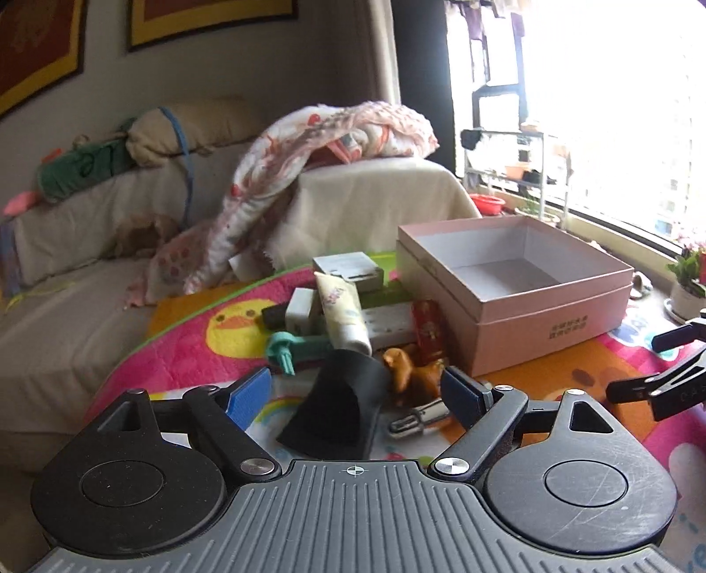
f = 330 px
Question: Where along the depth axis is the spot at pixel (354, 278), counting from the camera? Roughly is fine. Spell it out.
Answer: Thirty-six centimetres

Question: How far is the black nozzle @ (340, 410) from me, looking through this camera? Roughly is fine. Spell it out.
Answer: Nineteen centimetres

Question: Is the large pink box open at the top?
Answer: Yes, it is open.

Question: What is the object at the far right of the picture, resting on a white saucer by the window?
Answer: It is a small potted plant.

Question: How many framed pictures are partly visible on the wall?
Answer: There are two framed pictures partly visible on the wall.

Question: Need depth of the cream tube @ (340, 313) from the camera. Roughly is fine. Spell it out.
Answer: Twenty-seven centimetres

